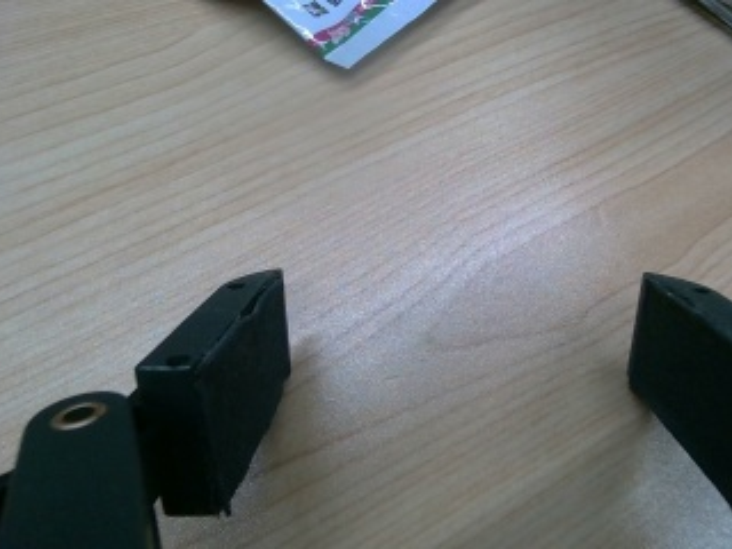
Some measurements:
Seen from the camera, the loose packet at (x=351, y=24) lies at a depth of 0.152 m.
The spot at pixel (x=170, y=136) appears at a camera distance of 0.143 m.
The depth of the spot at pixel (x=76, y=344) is 0.114 m.
